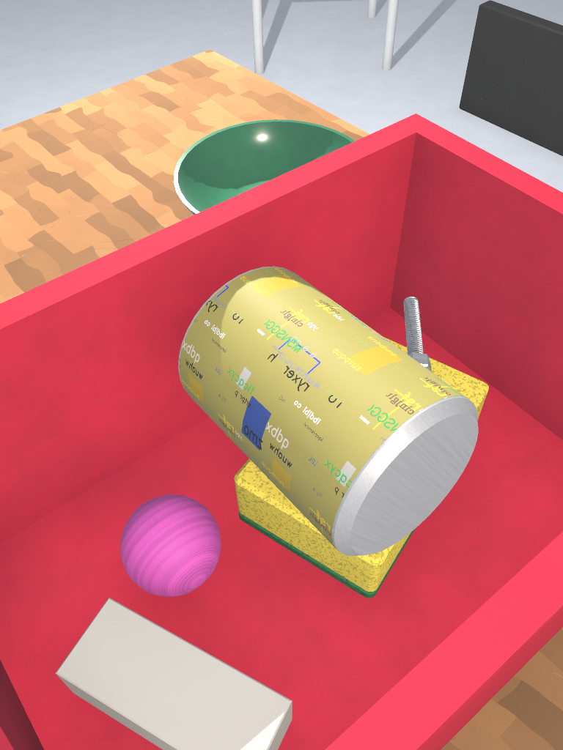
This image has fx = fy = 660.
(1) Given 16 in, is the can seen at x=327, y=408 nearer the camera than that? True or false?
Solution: True.
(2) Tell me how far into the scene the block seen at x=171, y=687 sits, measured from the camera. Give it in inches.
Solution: Around 9.6 in.
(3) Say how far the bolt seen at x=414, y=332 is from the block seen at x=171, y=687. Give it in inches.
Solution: Around 7.7 in.
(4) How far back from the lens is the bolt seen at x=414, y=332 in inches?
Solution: Around 13.1 in.
